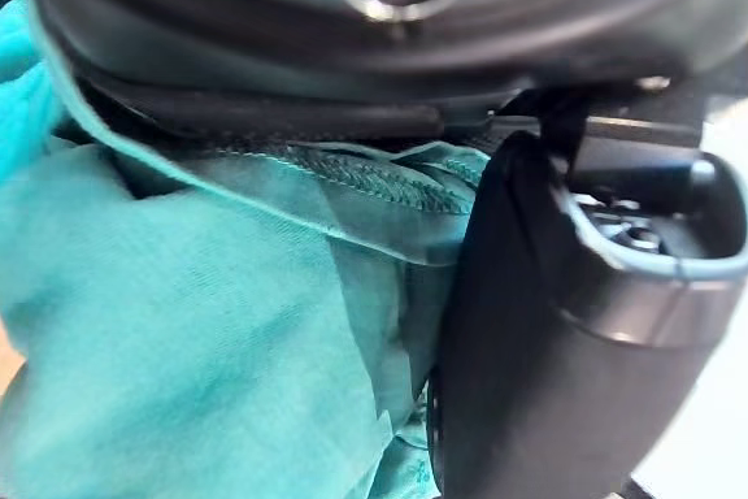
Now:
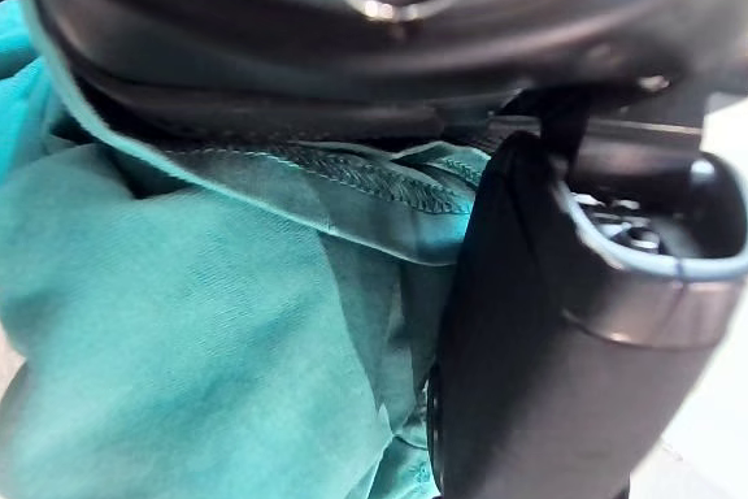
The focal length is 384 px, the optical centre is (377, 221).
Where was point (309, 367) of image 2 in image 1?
moved
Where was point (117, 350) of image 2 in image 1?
moved
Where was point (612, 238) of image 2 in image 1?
on the gripper
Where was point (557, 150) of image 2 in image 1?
on the gripper
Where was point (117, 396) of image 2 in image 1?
moved
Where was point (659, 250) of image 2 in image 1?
on the gripper
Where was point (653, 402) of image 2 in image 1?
on the gripper
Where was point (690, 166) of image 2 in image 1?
on the gripper
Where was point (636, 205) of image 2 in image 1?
on the gripper
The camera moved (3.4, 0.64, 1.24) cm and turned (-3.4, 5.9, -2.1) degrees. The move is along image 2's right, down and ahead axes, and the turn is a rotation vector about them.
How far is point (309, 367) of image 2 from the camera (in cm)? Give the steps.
In image 1: it moved, so can't triangulate
Depth ~ 8.0 cm
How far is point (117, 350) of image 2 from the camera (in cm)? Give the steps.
In image 1: it moved, so can't triangulate
Depth ~ 7.0 cm
